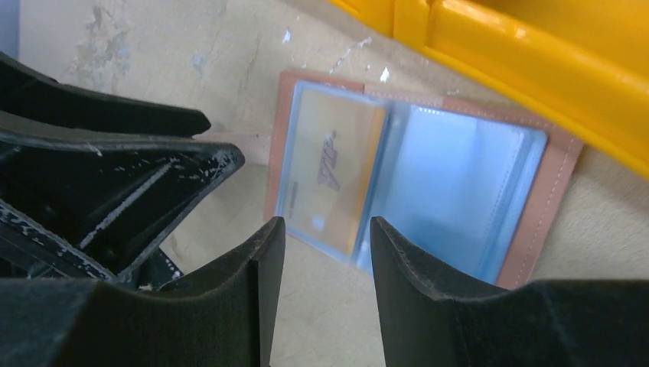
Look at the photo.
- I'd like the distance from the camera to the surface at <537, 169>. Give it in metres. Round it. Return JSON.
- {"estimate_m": 0.15}
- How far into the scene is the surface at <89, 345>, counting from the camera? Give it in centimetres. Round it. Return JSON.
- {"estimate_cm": 3}
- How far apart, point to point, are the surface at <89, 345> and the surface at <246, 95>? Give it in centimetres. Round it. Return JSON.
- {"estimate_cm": 21}
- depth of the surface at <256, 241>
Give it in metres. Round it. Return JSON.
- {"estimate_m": 0.11}
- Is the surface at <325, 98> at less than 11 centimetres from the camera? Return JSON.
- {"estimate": false}
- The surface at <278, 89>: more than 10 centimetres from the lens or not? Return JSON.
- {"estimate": true}
